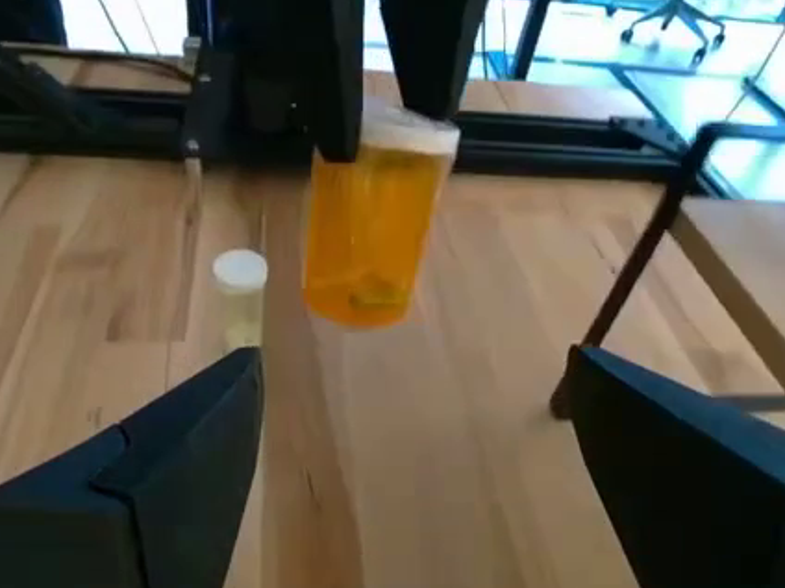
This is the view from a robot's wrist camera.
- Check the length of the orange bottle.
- About 72 mm
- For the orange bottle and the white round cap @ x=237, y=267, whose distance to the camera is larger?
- The white round cap
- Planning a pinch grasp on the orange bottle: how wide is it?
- About 40 mm
